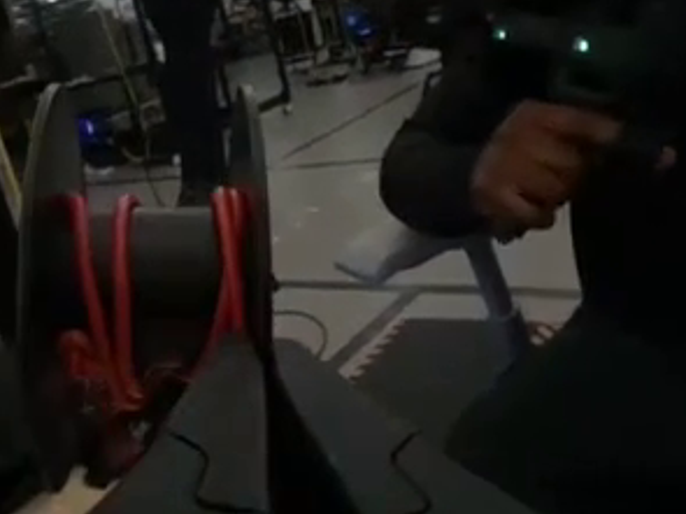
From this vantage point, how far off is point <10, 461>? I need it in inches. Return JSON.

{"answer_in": 5.9}

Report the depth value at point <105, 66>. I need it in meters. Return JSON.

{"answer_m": 5.301}

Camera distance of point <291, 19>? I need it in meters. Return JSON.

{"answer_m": 5.991}

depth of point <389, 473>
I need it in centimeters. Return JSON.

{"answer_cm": 6.9}

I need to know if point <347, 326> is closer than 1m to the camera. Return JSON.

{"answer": false}

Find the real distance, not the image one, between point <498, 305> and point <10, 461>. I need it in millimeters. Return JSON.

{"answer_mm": 985}

